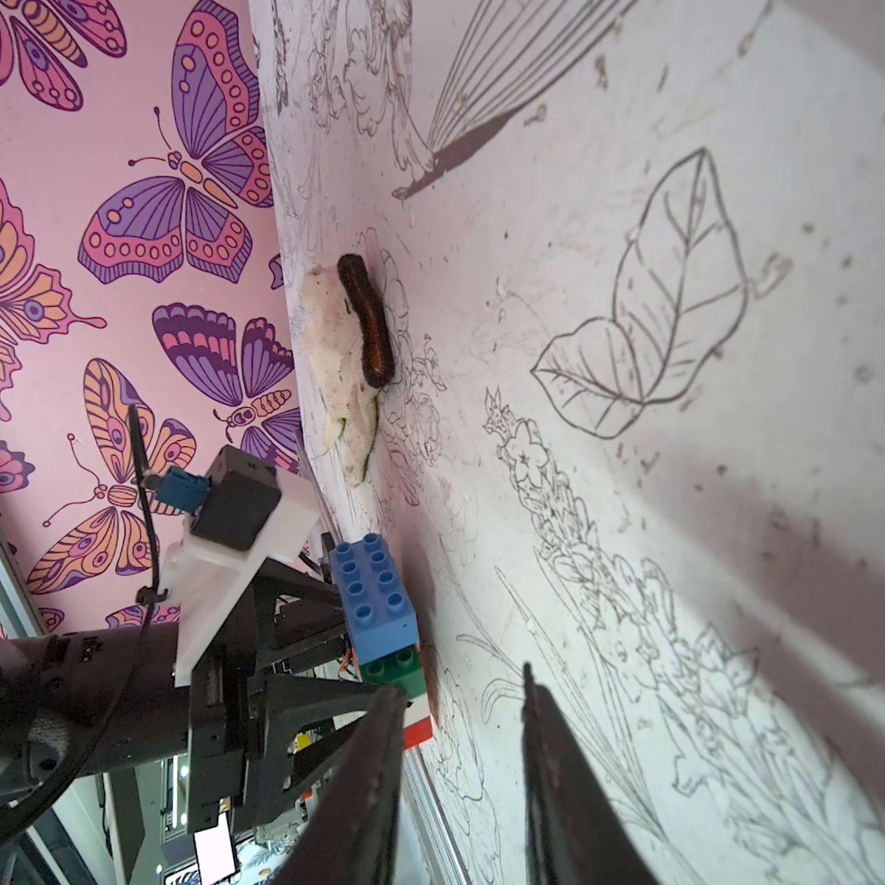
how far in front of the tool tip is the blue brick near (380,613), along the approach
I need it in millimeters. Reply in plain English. Close to 122 millimeters.
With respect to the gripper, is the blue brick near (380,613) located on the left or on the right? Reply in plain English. Confirmed: left.
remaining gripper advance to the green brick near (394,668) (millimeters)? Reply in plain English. I'd say 122 millimeters.
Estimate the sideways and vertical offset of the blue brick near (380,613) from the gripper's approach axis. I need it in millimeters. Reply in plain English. You'd move 41 millimeters left and 98 millimeters down.
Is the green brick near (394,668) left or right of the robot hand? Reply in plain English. Left, no doubt.
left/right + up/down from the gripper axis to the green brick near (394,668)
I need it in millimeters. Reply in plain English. Shift 36 millimeters left and 135 millimeters down.
